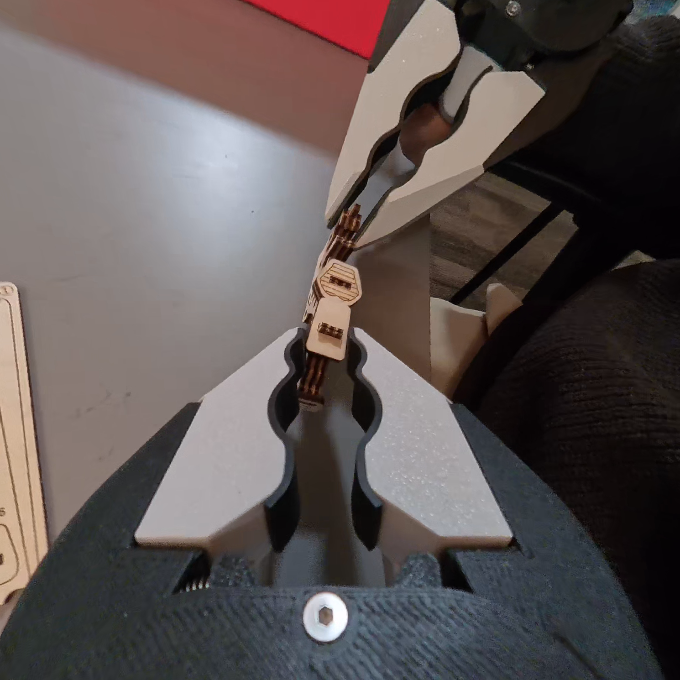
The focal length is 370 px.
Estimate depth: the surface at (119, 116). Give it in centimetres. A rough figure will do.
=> 21 centimetres
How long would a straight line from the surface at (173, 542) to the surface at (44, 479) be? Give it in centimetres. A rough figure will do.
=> 10 centimetres
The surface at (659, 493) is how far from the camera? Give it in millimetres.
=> 146 millimetres
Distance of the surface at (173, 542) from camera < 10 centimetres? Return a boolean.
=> True
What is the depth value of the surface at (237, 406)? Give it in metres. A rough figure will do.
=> 0.09 metres
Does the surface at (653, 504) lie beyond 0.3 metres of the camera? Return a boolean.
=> False
